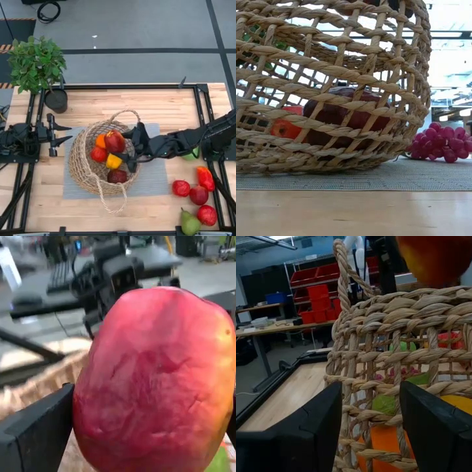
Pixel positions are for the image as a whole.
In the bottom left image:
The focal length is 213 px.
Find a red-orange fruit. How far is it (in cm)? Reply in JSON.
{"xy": [157, 377], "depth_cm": 7.7}
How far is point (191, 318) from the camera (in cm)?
8.1
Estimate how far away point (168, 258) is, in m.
0.890
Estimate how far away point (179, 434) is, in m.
0.075
